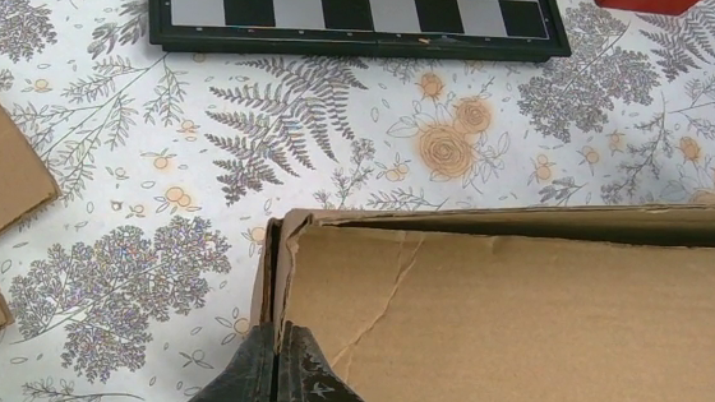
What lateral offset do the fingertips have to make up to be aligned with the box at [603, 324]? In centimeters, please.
right: 9.9 cm
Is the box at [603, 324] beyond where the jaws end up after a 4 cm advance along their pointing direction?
no
